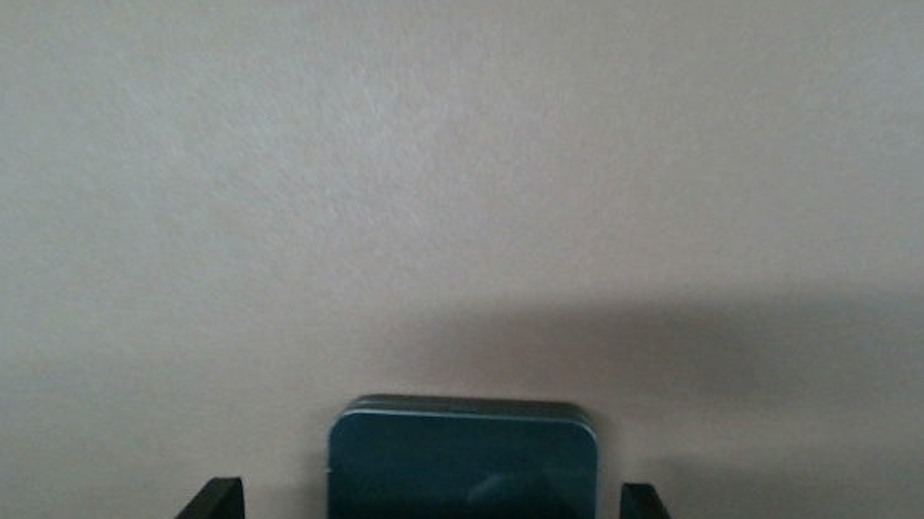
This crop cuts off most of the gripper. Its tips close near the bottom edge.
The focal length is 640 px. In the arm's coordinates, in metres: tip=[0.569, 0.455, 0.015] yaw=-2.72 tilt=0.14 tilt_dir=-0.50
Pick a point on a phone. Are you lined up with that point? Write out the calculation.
Phone: pixel (463, 501)
Going straight down, the gripper lands at: (442, 487)
Offset right in the picture ≈ 0.006 m
Offset up in the picture ≈ -0.004 m
Picture right, in the arm's axes = (cos(yaw), sin(yaw)) = (cos(-2.72), sin(-2.72)) = (-0.912, -0.409)
Picture up, in the arm's axes = (-sin(yaw), cos(yaw)) = (0.409, -0.912)
Move = offset right * picture right + offset up * picture up = 0.006 * (-0.912, -0.409) + (-0.004) * (0.409, -0.912) = (-0.007, 0.001) m
Target = tip + move = (0.569, 0.455) + (-0.007, 0.001) = (0.562, 0.456) m
Length of the move = sqrt((-0.007)^2 + 0.001^2) = 0.007 m
Lined up (within 0.02 m)? 0.007 < 0.02, so yes
